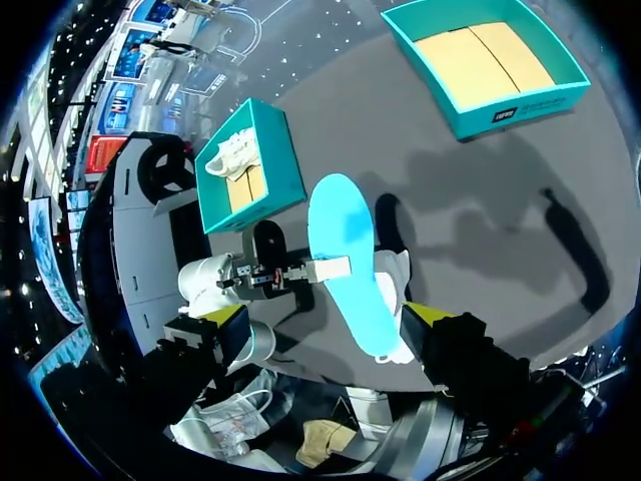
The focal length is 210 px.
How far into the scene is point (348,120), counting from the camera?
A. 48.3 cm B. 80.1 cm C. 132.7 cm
A

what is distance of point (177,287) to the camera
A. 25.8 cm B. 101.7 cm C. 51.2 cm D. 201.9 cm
D

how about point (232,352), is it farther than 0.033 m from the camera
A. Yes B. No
A

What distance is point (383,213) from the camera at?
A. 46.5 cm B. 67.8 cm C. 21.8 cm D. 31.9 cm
A

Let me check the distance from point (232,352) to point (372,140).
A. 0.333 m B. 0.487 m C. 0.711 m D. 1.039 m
B

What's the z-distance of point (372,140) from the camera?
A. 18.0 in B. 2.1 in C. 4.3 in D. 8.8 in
A

